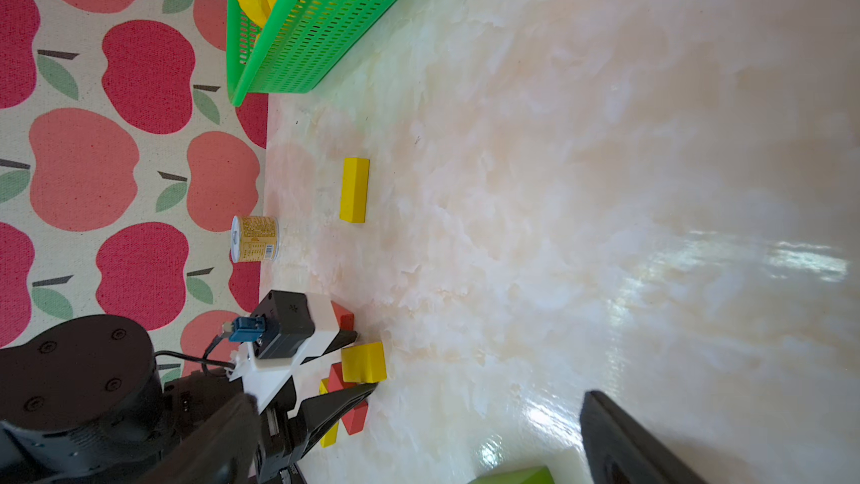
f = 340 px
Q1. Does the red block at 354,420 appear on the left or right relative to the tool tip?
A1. left

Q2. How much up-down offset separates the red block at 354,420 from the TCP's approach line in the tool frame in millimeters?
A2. 216 millimetres down

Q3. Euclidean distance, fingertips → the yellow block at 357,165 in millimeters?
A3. 267 millimetres

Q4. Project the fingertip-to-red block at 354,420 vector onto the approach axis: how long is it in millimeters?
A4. 149 millimetres

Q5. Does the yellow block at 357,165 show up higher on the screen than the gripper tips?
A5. yes

